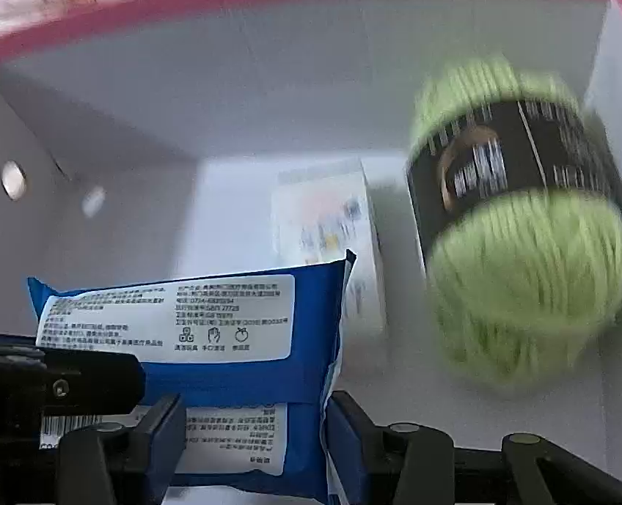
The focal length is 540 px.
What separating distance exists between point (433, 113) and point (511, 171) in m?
0.046

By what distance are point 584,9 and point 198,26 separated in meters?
0.150

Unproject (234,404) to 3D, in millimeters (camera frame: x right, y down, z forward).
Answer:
(-20, 40, 140)

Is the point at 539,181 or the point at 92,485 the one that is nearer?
the point at 92,485

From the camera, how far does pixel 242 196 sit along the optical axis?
266 mm

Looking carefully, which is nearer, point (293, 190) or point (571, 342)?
point (571, 342)

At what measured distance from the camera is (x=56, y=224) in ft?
0.921

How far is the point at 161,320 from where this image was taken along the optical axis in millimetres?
149

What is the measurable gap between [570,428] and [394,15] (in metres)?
0.168

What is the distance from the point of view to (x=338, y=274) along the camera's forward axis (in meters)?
0.153

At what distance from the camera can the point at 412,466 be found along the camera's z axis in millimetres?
81

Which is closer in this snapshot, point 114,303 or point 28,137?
point 114,303

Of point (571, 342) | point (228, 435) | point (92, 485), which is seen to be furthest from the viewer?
point (571, 342)

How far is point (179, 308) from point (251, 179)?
0.131m

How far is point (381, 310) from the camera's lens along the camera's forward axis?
0.201 m

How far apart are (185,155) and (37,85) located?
0.281 ft

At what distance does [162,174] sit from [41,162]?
0.069 metres

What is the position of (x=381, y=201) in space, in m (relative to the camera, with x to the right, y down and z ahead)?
(0.032, -0.023, 0.248)

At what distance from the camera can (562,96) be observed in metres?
0.178

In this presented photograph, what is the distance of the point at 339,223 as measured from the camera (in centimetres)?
22.3

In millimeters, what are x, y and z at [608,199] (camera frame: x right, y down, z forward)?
(95, -18, 156)

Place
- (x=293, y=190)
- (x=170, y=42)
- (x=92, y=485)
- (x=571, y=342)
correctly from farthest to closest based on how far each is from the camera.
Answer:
(x=293, y=190) > (x=170, y=42) > (x=571, y=342) > (x=92, y=485)

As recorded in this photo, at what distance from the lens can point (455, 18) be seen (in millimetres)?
187
